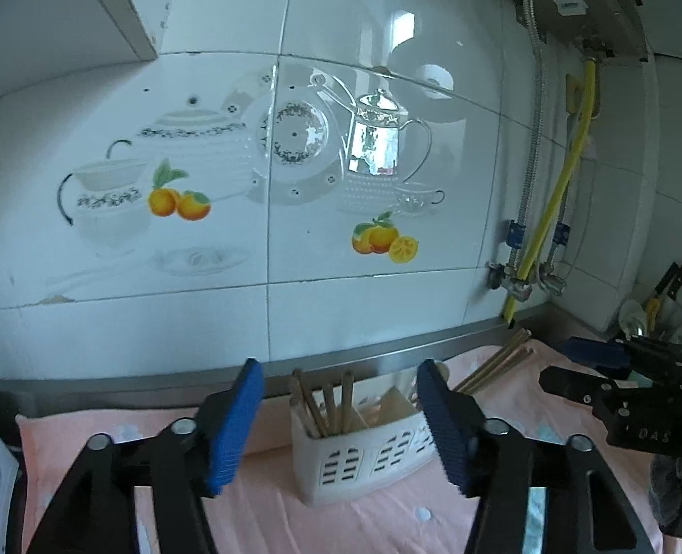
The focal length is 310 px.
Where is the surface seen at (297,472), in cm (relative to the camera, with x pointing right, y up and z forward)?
(-4.9, -22.1, 30.0)

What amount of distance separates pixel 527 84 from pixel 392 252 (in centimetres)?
38.6

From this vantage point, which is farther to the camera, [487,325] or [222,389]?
[487,325]

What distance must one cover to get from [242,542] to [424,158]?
500 millimetres

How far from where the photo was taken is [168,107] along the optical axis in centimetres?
23.0

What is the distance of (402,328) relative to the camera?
452 millimetres

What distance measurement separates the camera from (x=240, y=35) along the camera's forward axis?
0.23m

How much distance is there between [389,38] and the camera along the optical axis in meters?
0.28

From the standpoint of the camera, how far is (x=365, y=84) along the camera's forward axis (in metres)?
0.30

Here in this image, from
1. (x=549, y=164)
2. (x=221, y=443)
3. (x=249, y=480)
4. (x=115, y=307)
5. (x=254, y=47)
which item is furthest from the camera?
(x=549, y=164)

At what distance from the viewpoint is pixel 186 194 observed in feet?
0.89

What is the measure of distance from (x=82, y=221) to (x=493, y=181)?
1.763ft

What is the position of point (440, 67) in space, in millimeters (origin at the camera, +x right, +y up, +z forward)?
(128, 269, 319)

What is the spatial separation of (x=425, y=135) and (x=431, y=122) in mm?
20

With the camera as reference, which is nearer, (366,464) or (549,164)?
(366,464)

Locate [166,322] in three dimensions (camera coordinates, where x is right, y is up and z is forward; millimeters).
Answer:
(-195, -50, 308)

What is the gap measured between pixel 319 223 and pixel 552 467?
312mm

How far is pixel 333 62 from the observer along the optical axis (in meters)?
0.27

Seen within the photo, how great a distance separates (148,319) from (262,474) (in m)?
0.23

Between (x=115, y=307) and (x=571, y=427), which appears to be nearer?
(x=115, y=307)

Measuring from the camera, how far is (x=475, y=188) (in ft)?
1.35

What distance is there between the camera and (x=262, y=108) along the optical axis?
0.880 ft

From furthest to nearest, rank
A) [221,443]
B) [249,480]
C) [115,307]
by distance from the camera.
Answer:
[249,480]
[115,307]
[221,443]
